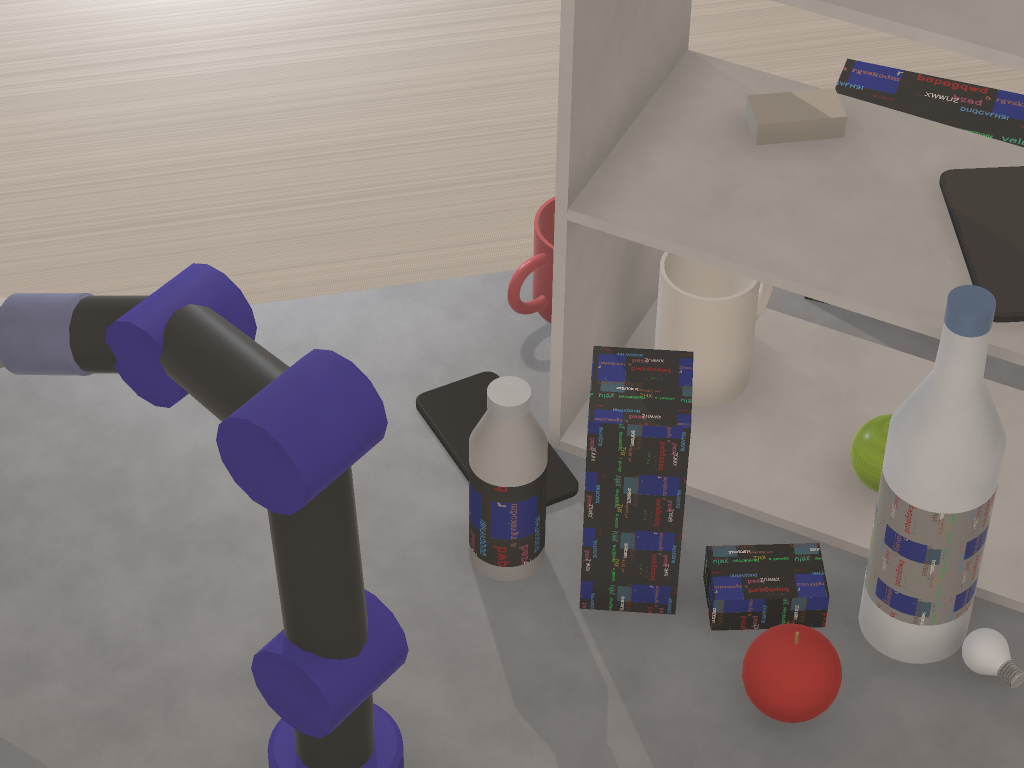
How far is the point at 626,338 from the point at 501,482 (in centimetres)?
27.4

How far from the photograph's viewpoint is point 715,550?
175.5cm

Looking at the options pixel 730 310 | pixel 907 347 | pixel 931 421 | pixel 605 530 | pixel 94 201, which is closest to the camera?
pixel 931 421

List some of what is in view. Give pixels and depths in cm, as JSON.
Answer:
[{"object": "bulb", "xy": [991, 656], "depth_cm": 169.7}]

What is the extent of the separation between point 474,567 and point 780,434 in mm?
262

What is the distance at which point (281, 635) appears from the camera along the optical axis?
5.067ft

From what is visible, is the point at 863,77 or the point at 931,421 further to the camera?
the point at 863,77

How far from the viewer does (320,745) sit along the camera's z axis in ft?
5.204

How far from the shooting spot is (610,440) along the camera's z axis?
5.384 ft

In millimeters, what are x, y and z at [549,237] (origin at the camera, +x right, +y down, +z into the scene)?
(30, -117, 1990)

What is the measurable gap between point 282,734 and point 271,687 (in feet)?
0.271

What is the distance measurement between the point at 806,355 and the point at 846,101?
0.739ft

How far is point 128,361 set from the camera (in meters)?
1.628

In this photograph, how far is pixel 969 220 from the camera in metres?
1.697

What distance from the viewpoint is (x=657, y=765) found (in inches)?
65.28

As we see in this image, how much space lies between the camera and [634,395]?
1649 mm

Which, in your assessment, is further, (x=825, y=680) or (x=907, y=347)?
(x=907, y=347)

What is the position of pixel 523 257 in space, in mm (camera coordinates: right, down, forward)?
(11, -124, 2444)
